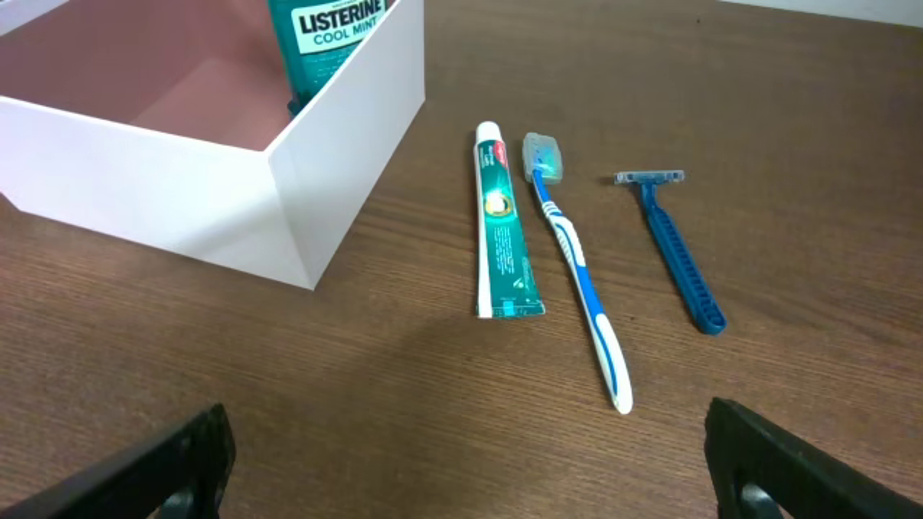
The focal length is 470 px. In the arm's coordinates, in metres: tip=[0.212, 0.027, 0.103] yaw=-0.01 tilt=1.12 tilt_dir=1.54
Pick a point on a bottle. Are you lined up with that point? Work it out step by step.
Bottle: at (322, 26)
Going straight down, the gripper lands: below the picture
Gap right in the picture ≈ -0.074 m
Gap up in the picture ≈ 0.226 m
Picture right, in the arm's axes = (cos(yaw), sin(yaw)) = (cos(-0.01), sin(-0.01)) = (1.000, -0.010)
Picture up, in the arm's axes = (-sin(yaw), cos(yaw)) = (0.010, 1.000)
Move = gap right · picture right + gap up · picture up = -0.074 · (1.000, -0.010) + 0.226 · (0.010, 1.000) = (-0.072, 0.227) m
Target = tip + move = (0.212, 0.027) + (-0.072, 0.227) = (0.140, 0.254) m
Distance to move = √((-0.072)² + 0.227²) = 0.238 m
Lined up (within 0.02 m)? 0.238 ≥ 0.02, so no
